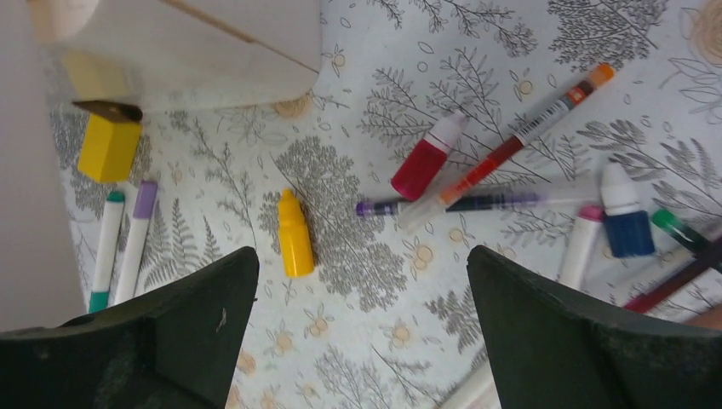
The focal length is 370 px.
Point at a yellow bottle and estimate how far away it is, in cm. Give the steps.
Location: (295, 233)
Endpoints: (284, 190), (301, 276)
Size in the image = √((301 − 284)² + (276 − 190)²) = 88 px
True size ≈ 6.1 cm
Distance = focal length × true size / size in the image = 370 × 6.1 / 88 = 25.6 cm
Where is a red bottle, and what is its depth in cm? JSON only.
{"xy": [426, 158], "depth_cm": 21.9}
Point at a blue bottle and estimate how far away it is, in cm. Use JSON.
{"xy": [625, 221], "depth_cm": 19.3}
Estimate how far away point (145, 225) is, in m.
0.304
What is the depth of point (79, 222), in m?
0.332
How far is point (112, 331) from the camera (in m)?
0.066
